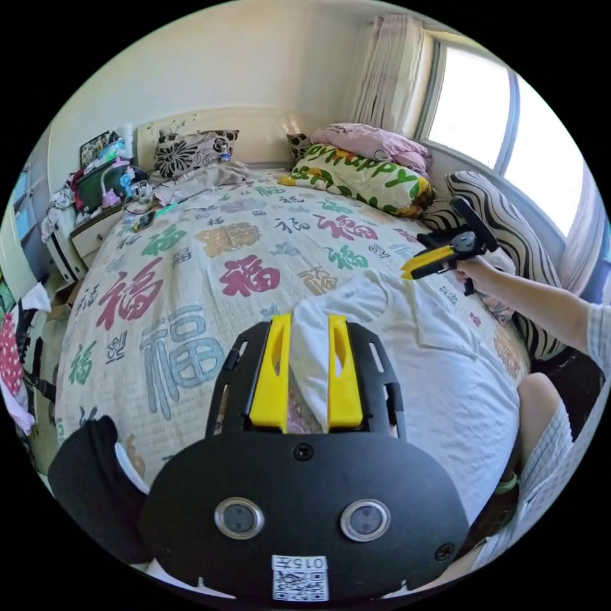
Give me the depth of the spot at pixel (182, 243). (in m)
about 0.398 m

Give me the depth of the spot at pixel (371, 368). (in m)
about 0.080 m

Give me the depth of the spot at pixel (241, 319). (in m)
about 0.295 m

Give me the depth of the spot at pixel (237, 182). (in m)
about 0.853 m

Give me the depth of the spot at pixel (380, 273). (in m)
about 0.419 m

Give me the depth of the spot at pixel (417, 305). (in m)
about 0.373 m

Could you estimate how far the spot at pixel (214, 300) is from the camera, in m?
about 0.308 m

